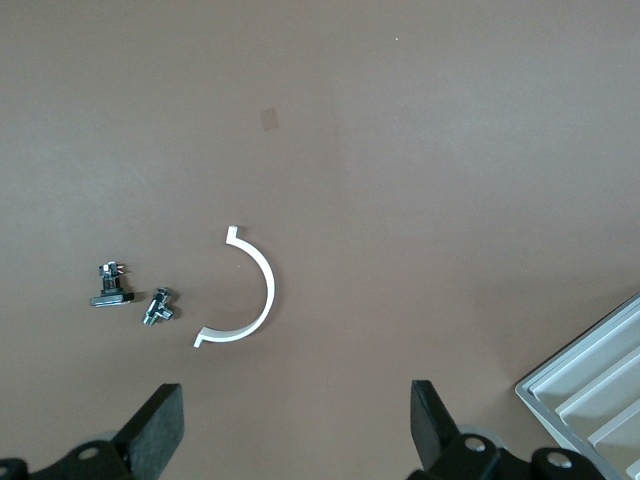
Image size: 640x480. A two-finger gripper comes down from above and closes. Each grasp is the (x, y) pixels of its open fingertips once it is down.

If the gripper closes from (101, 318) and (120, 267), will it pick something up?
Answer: No

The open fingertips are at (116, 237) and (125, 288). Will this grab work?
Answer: No

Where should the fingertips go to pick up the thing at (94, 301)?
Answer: [[88, 306], [134, 279]]

